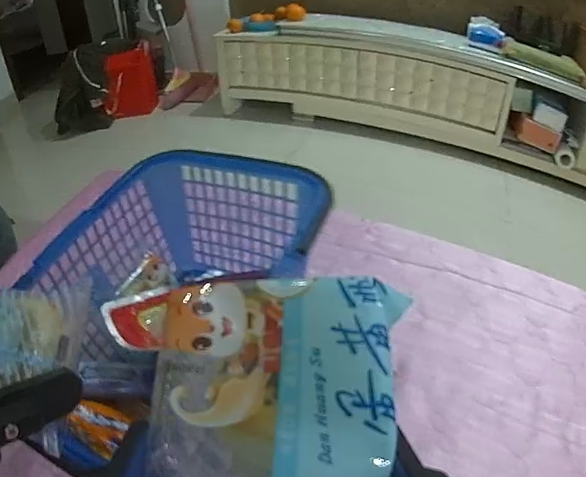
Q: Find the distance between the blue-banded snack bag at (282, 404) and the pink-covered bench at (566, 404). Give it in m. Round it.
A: 0.3 m
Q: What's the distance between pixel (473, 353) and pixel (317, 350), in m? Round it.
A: 0.3 m
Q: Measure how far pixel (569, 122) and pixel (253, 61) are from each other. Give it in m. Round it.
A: 1.2 m
